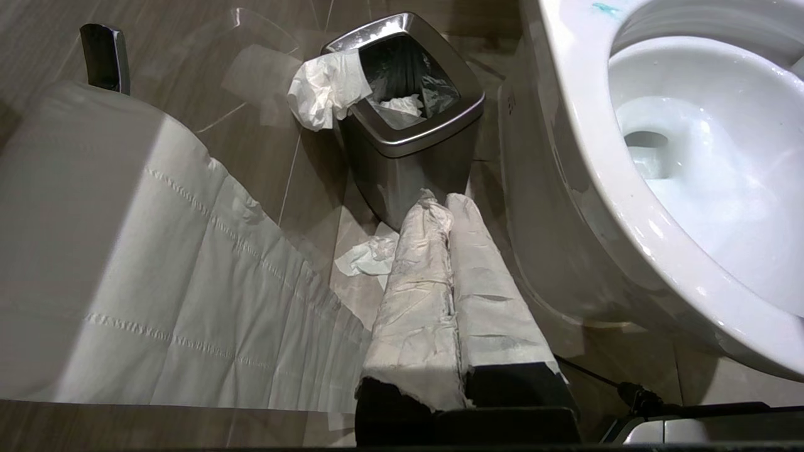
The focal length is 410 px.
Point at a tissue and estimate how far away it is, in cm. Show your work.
Position in the image: (330, 86)
Endpoints: (289, 104), (366, 78)
Apparent size = √((366 − 289)² + (104 − 78)²) = 81 px
Physical size ≈ 10.5 cm
Distance from the camera = focal length × physical size / apparent size = 410 × 10.5 / 81 = 53.1 cm
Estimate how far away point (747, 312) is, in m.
0.307
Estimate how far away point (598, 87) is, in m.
0.402
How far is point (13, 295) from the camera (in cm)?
11.4
